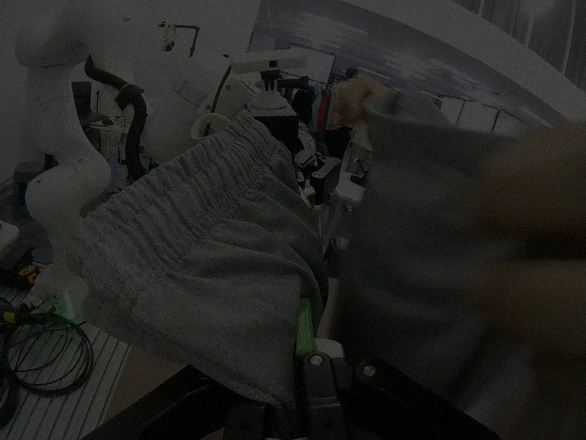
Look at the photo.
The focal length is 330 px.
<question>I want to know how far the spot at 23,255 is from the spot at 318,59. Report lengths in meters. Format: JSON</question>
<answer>{"estimate_m": 5.74}</answer>
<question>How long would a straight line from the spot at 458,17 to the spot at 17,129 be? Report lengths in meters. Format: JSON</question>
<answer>{"estimate_m": 4.95}</answer>
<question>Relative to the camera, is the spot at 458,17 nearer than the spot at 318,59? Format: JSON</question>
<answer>{"estimate": true}</answer>
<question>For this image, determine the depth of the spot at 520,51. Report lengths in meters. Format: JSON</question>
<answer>{"estimate_m": 3.20}</answer>
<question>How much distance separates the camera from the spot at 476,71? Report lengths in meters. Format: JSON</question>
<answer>{"estimate_m": 3.87}</answer>
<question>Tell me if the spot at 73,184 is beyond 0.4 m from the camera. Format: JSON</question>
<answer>{"estimate": true}</answer>
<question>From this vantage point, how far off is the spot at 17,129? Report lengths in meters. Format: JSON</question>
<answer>{"estimate_m": 2.21}</answer>
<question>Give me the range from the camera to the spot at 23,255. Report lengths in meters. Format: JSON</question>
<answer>{"estimate_m": 0.74}</answer>
